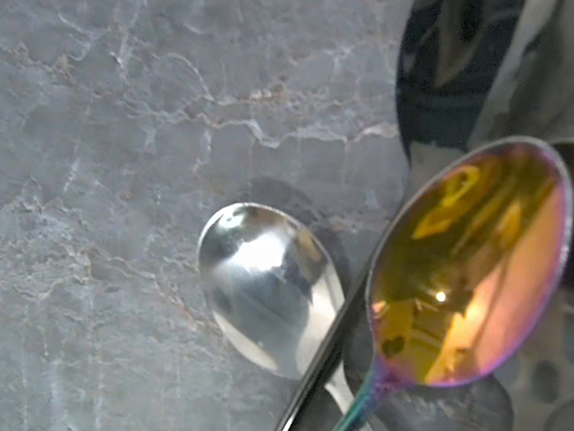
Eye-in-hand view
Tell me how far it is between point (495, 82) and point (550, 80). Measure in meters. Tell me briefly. Measured point to point, point (495, 82) and point (550, 80) are 0.010 metres apart.
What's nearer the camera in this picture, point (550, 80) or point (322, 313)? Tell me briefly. Of point (322, 313) and point (550, 80), the one nearer the lens is point (550, 80).
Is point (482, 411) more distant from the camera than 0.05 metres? yep
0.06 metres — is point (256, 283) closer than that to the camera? nope
